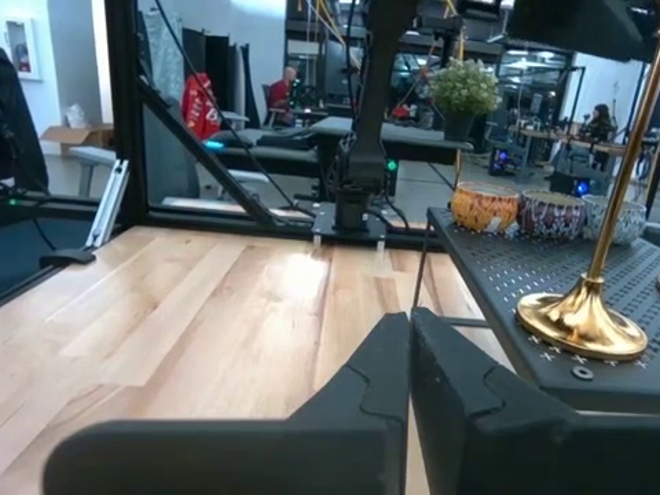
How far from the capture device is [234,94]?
2.509 m

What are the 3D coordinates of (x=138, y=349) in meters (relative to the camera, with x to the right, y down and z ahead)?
(-0.178, 0.096, 0.434)

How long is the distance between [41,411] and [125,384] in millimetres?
58

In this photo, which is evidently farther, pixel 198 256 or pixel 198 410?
pixel 198 256

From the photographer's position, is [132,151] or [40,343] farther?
[132,151]

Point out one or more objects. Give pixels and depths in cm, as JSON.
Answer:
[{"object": "rack", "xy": [648, 371], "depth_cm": 19.7}]

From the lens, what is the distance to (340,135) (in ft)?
3.823

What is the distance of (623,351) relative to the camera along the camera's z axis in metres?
0.204

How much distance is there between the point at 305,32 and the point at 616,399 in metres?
3.758

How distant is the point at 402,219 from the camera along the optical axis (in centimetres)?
80.7

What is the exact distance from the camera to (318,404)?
2.37 inches

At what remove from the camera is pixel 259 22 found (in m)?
3.468

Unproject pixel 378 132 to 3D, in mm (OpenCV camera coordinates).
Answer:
(76, -174, 675)

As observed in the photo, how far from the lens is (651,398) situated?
0.181 meters

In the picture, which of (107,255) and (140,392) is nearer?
(140,392)

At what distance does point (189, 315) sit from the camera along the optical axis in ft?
1.646

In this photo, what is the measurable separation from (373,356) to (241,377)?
0.350m

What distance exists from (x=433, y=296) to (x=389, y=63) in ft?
1.086
